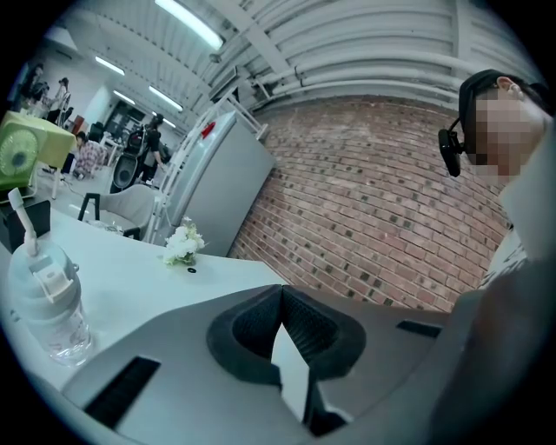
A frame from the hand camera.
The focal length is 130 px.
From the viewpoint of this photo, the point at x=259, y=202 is 47 inches away.
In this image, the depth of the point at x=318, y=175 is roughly 37 inches.
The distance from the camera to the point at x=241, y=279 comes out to 20 inches.
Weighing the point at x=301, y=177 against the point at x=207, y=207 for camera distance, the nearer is the point at x=207, y=207.
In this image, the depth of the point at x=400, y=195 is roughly 24 inches.
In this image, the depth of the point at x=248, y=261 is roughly 28 inches.
